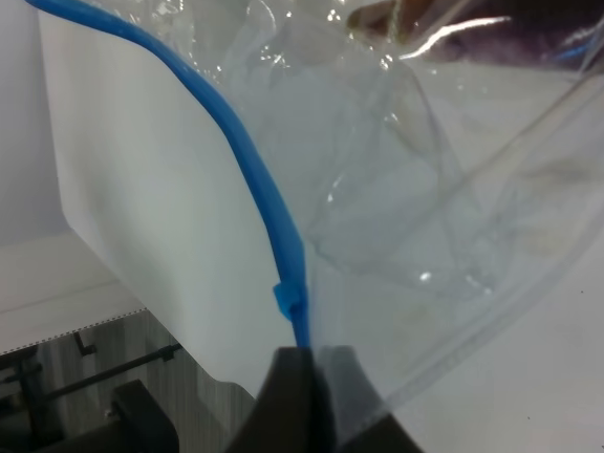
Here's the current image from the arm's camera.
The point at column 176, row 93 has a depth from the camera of 45cm.
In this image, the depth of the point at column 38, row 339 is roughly 137cm.
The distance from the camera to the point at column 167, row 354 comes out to 151cm.
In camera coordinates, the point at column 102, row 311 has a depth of 145cm.
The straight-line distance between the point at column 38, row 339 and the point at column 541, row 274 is 133cm.
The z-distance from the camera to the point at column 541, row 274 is 24cm.
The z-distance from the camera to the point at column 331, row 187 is 33cm.
